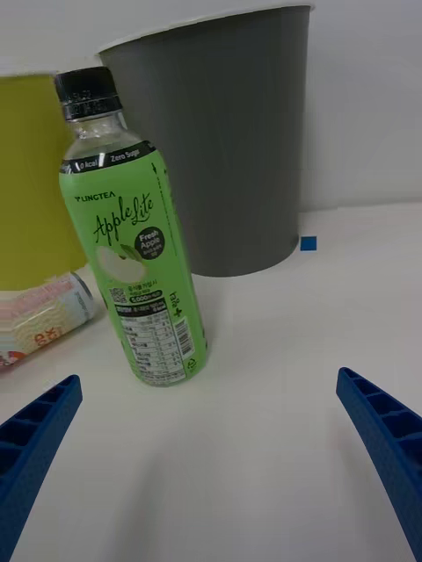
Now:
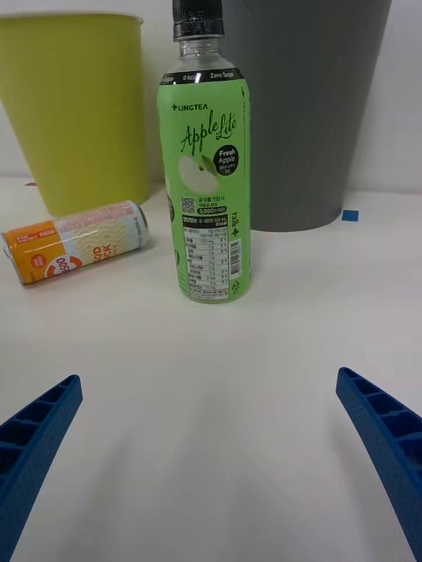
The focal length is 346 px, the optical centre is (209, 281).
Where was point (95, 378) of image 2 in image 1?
[38, 521]
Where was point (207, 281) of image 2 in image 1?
[158, 366]
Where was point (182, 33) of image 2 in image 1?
[71, 116]
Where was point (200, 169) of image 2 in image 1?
[122, 257]
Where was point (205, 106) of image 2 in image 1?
[111, 194]
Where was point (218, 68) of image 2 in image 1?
[120, 148]
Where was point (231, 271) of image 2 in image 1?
[183, 351]
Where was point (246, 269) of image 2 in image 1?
[200, 342]
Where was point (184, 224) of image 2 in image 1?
[119, 313]
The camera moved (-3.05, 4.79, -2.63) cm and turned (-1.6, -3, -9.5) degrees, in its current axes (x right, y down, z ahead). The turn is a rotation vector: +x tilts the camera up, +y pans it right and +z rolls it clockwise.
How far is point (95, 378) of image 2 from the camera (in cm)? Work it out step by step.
Same point in image 1: (38, 521)
Lens distortion: small
Without the rotation = (38, 521) rotated by (1.6, 3, 9.5) degrees = (28, 473)
Shift in y = 473 - 378 = 95 px
Pixels from centre = 473 - 281 = 192 px
Depth = (focal length · move down - pixels from centre · move ahead) / shift = (346 · 4.79 - 192 · (-2.63)) / 95 = (1657.34 - (-504.96)) / 95 = 2162.3 / 95 = 22.8 cm
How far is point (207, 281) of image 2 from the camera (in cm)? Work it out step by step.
Same point in image 1: (158, 366)
Lens distortion: small
Without the rotation = (158, 366) rotated by (1.6, 3, 9.5) degrees = (164, 347)
Shift in y = 347 - 281 = 66 px
Pixels from centre = 347 - 281 = 66 px
Depth = (focal length · move down - pixels from centre · move ahead) / shift = (346 · 4.79 - 66 · (-2.63)) / 66 = (1657.34 - (-173.58)) / 66 = 1830.92 / 66 = 27.7 cm
